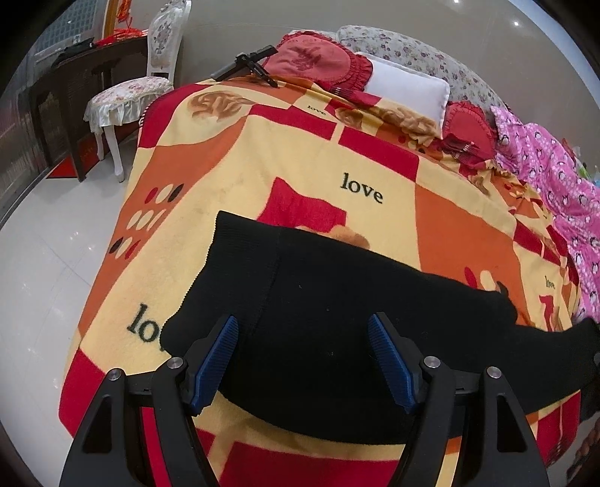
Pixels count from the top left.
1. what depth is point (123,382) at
0.060 meters.
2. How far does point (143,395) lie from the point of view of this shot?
0.061 meters.
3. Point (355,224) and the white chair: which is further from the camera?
The white chair.
